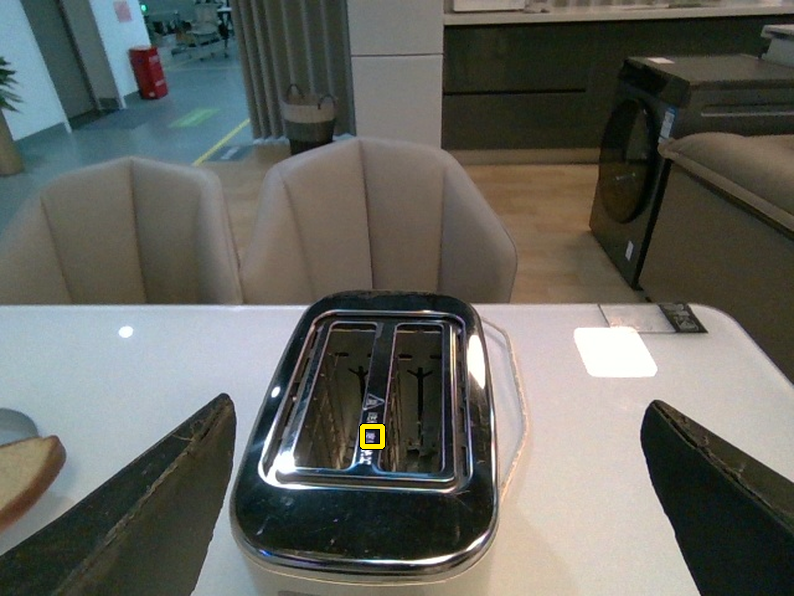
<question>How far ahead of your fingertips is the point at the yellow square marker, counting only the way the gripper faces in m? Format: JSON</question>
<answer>{"estimate_m": 0.146}</answer>
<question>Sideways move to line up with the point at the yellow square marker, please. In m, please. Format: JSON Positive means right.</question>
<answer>{"right_m": -0.023}</answer>
